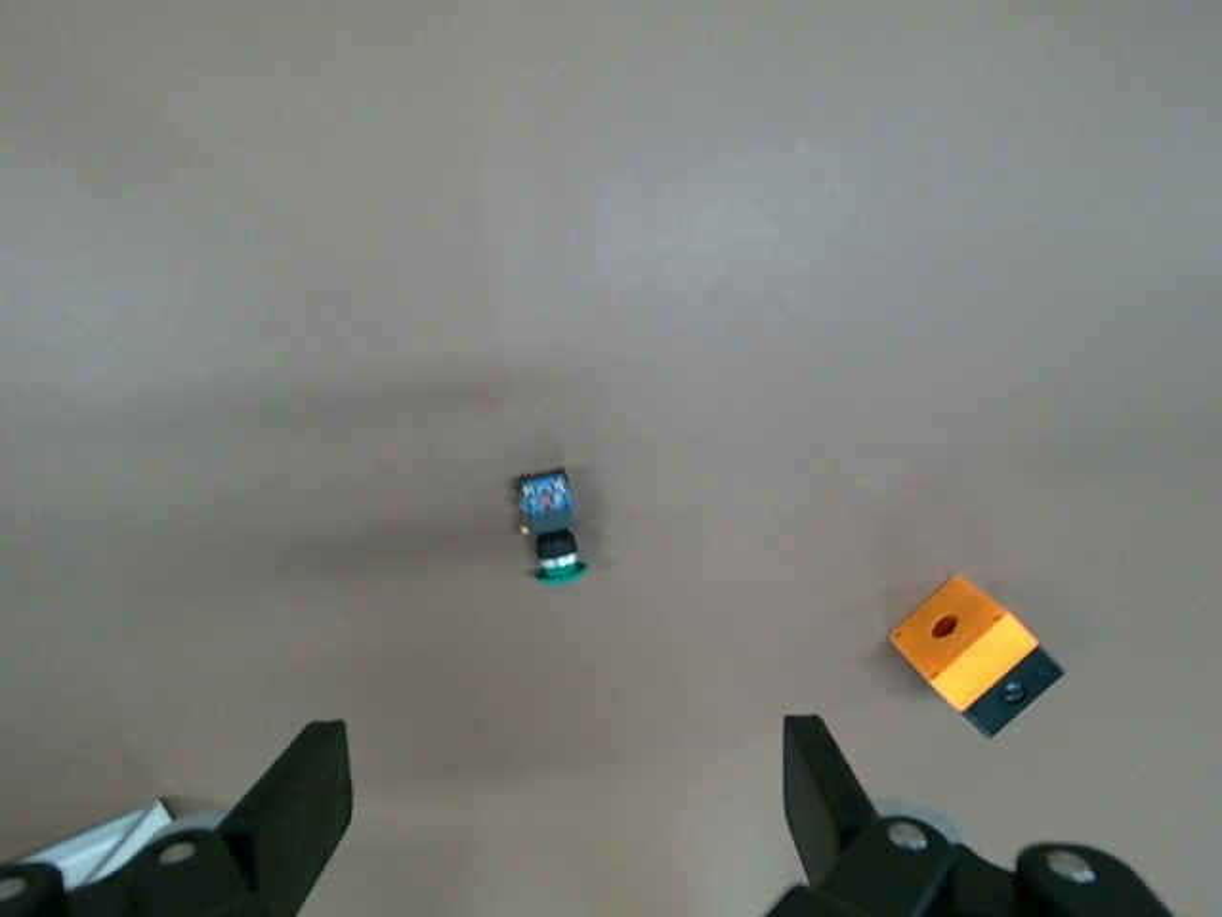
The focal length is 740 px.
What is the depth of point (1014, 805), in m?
0.608
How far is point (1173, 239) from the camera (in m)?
0.508
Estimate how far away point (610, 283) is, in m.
0.503
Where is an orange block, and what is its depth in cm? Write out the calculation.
Position in the image: (961, 639)
Edge pixels: (926, 600), (1000, 680)
Size in pixels = √((1000 - 926)² + (680 - 600)²) = 109 px
Physical size ≈ 7.8 cm
Distance = focal length × physical size / size in pixels = 740 × 7.8 / 109 = 53.0 cm
